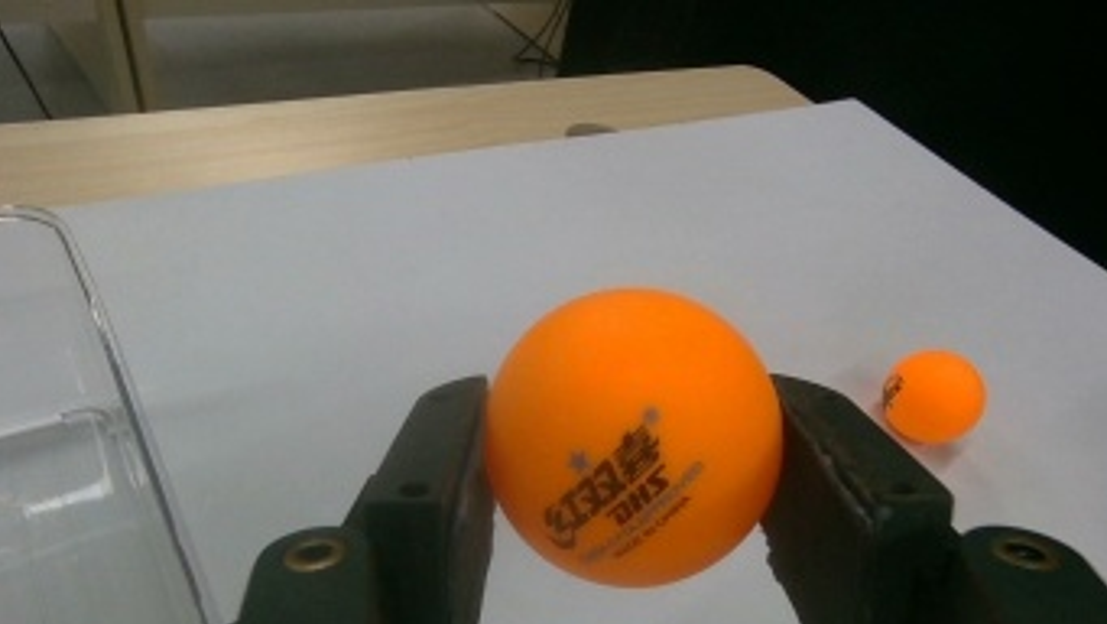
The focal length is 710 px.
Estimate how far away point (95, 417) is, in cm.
22.3
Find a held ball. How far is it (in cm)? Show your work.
Pixel: (936, 394)
Opposite edges: (934, 352), (934, 443)
Size in the image = 443 − 352 = 91 px
True size ≈ 3.8 cm
Distance = focal length × true size ÷ size in the image = 710 × 3.8 ÷ 91 = 29.6 cm
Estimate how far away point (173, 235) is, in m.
0.285
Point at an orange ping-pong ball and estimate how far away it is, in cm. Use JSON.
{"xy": [634, 437], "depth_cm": 6.8}
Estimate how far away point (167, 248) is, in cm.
27.9
